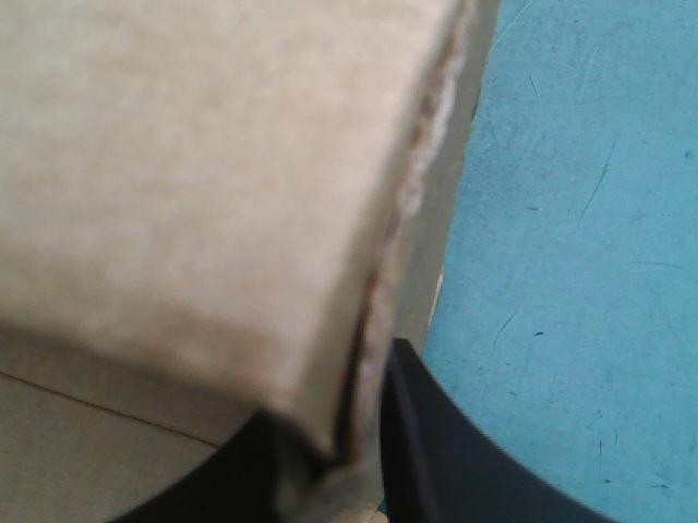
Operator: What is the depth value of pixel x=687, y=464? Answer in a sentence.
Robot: From where the picture was taken, pixel x=687, y=464 is about 20.6 cm away.
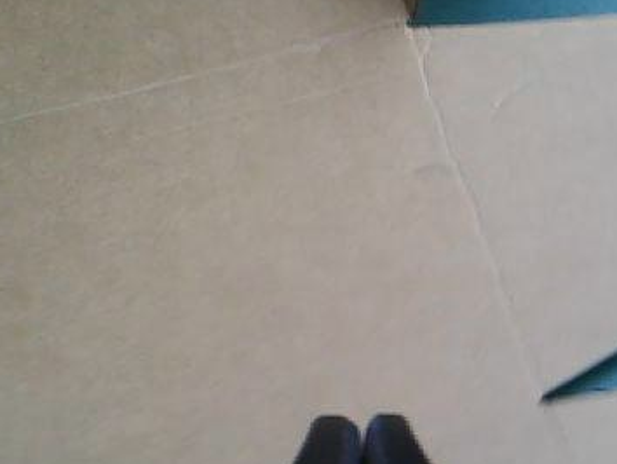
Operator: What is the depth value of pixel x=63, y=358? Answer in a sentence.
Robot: From where the picture was taken, pixel x=63, y=358 is about 29.8 cm away.
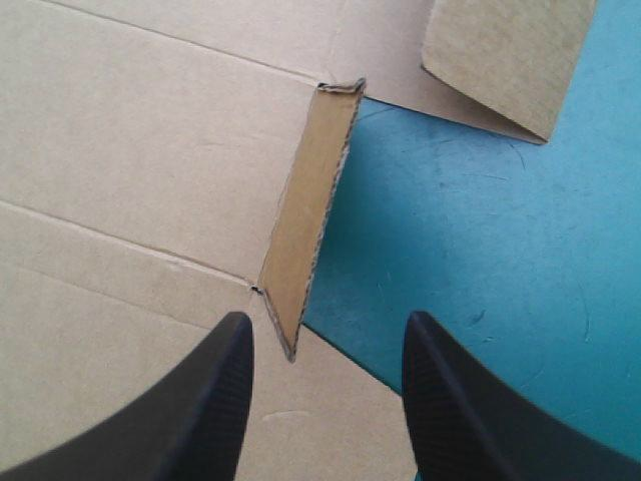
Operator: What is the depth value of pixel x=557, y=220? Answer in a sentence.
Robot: From where the picture was taken, pixel x=557, y=220 is about 21.7 cm away.
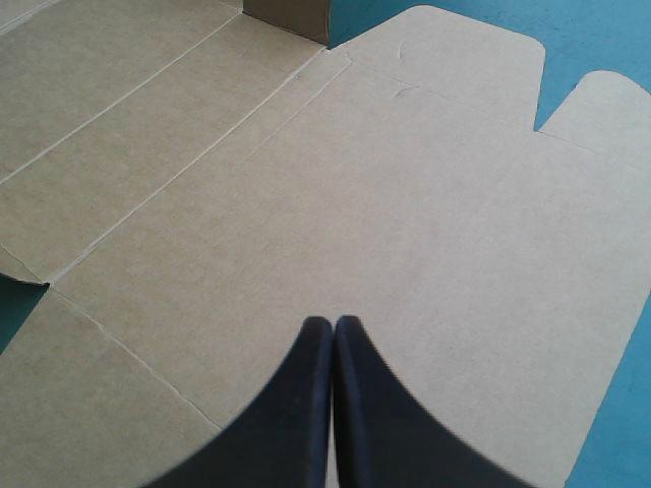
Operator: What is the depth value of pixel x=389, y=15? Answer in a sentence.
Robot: From where the picture was taken, pixel x=389, y=15 is about 44.8 cm away.
